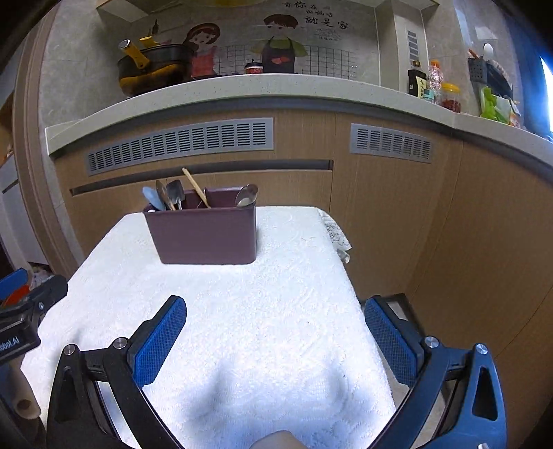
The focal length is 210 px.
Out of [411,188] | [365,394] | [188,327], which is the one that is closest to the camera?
[365,394]

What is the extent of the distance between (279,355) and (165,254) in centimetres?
25.3

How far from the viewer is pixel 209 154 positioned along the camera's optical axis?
483 millimetres

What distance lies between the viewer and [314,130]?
0.46 meters

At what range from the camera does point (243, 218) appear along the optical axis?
30.7cm

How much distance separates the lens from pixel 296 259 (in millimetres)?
363

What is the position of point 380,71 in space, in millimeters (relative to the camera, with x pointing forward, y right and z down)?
(771, 558, -864)

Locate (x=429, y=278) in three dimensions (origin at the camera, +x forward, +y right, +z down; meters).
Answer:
(0.624, 0.571, 0.162)

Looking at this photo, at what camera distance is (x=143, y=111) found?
38.5 centimetres

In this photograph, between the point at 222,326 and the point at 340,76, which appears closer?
the point at 222,326

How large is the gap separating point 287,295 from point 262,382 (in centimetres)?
13.4

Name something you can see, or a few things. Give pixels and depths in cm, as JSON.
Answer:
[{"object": "metal spoon", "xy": [247, 197], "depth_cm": 34.5}]

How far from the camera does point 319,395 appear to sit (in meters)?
0.17

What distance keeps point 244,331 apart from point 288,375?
78 mm

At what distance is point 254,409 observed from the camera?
15.4cm

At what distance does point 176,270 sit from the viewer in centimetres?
33.4

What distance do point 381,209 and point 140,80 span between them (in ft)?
2.96
